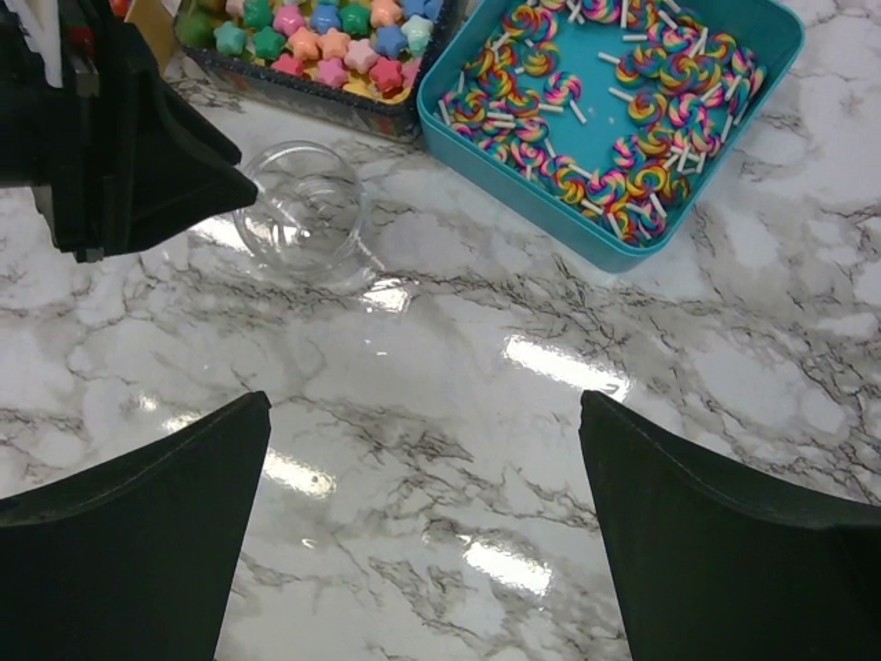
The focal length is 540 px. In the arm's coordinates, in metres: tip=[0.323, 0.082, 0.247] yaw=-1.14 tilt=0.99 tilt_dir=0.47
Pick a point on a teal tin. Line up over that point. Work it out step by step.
Teal tin: at (763, 26)
Going straight down, the gripper lands at: (456, 398)
Gap right in the image ~ 0.206 m
Gap up in the image ~ 0.239 m
Image right, in the arm's axes = (cos(yaw), sin(yaw)) = (cos(-1.14), sin(-1.14)) = (0.418, -0.909)
Image up, in the arm's axes = (-sin(yaw), cos(yaw)) = (0.909, 0.418)
Move = gap right * image right + gap up * image up = 0.206 * (0.418, -0.909) + 0.239 * (0.909, 0.418) = (0.303, -0.087) m
New position = tip + move = (0.323, 0.082) + (0.303, -0.087) = (0.626, -0.005) m
Length of the move = sqrt(0.303**2 + (-0.087)**2) = 0.315 m
Lined up already (within 0.02 m)? 0.315 >= 0.02, so no
